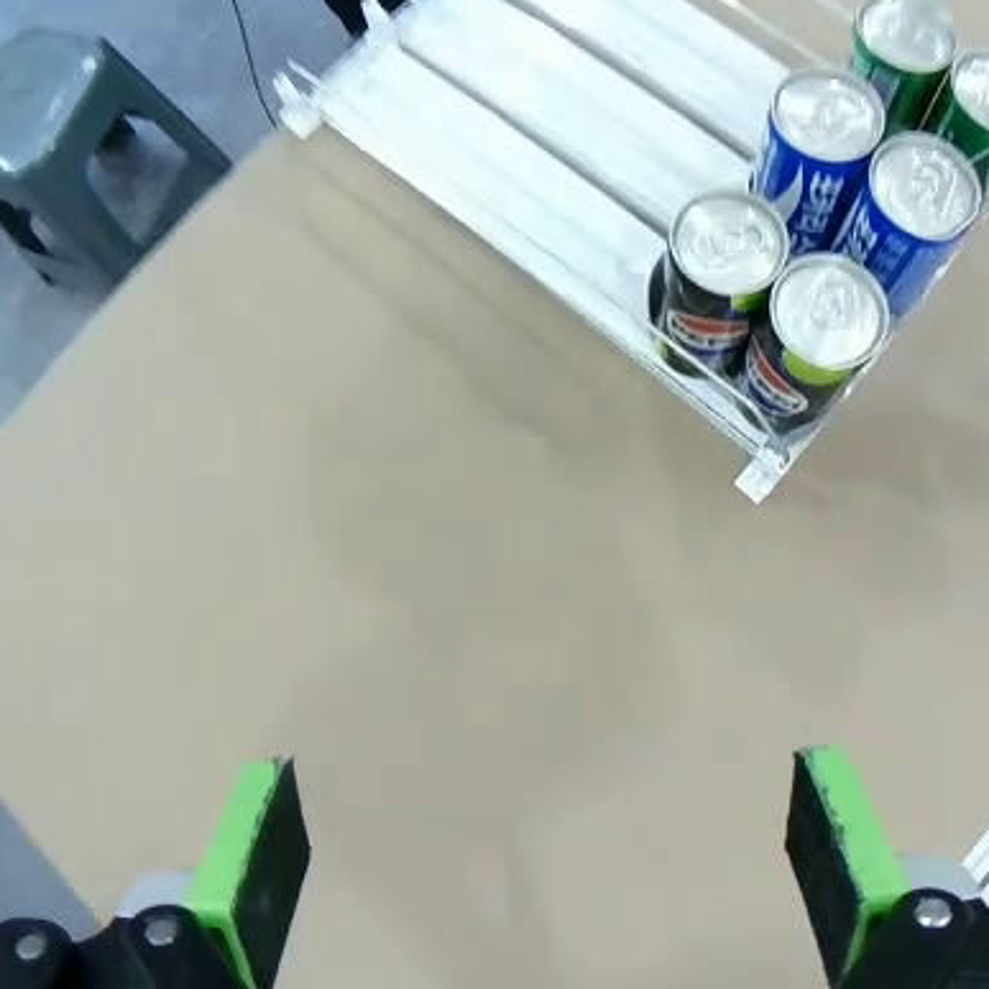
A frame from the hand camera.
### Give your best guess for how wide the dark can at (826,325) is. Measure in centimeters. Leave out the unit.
4.6

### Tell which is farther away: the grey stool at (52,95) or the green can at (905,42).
grey stool

